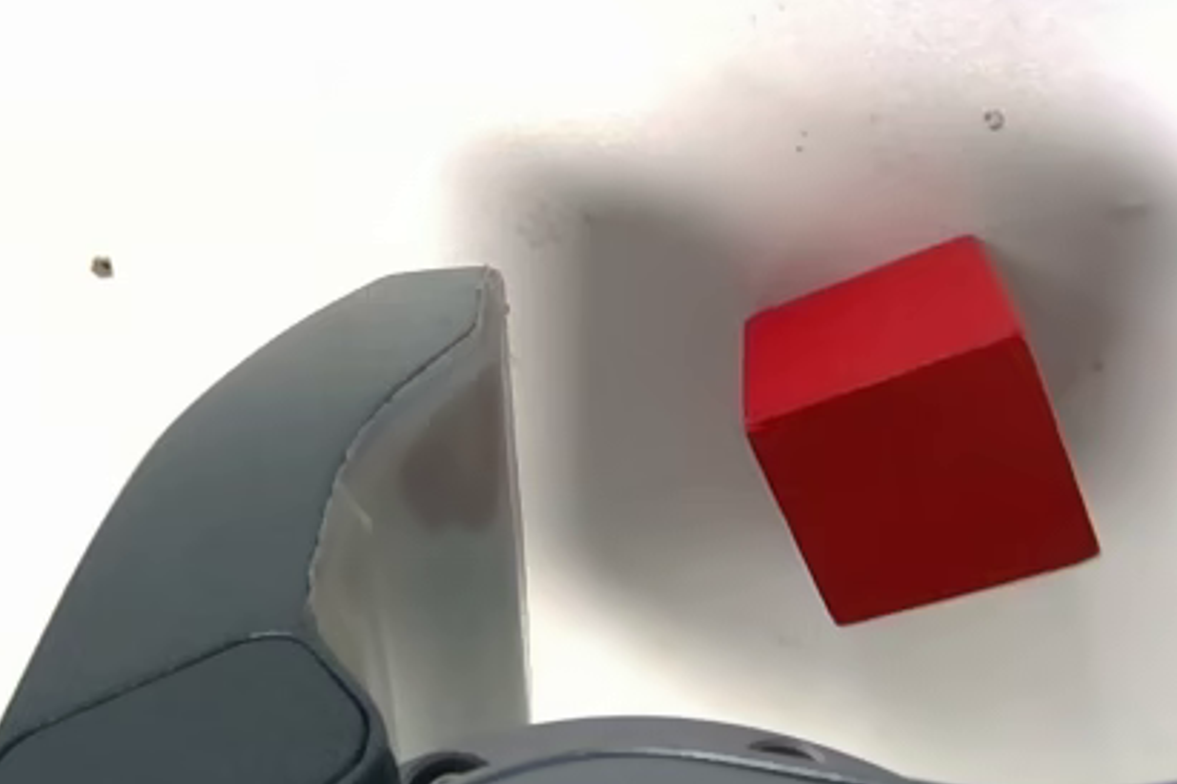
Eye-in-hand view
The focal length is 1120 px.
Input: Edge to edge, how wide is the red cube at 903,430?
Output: 3.9cm.
